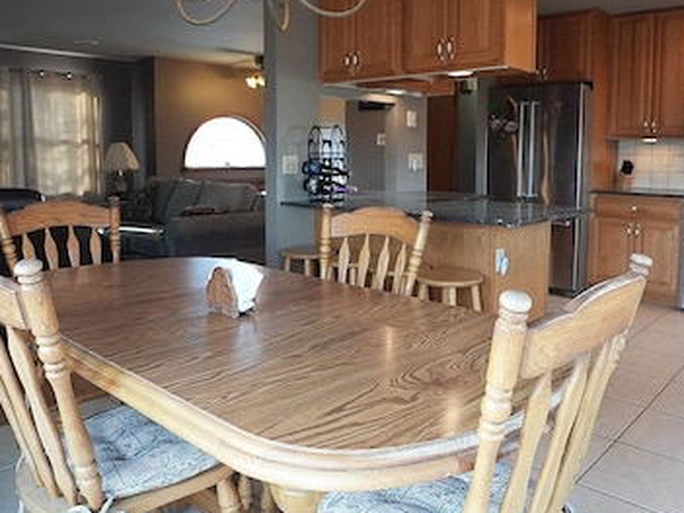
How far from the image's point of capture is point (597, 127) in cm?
434

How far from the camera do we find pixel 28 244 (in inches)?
81.0

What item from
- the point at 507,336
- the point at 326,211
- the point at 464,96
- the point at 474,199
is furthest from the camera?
the point at 464,96

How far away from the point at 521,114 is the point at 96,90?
5352 mm

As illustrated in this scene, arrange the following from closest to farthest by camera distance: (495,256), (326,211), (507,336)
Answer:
(507,336)
(326,211)
(495,256)

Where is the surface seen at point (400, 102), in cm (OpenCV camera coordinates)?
(41, -106, 390)

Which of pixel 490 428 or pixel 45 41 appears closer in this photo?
pixel 490 428

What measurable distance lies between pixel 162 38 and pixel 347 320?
5.28m

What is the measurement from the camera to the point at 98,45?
21.0ft

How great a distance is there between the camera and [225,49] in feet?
21.2

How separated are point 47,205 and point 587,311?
1.96m

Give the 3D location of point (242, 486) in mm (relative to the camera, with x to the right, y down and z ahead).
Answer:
(-269, 638, 1754)

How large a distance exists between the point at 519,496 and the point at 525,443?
0.34ft

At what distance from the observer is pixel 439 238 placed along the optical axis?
116 inches

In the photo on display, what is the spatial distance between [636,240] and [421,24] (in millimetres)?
2449

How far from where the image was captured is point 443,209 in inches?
116

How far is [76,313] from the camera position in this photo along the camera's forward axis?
156 cm

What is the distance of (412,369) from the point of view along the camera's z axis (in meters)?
1.14

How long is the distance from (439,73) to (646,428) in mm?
1894

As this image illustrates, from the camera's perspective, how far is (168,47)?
21.0 feet

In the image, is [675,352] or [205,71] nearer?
[675,352]

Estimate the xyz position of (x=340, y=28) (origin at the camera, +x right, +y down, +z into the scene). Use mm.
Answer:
(-5, -1317, 3279)
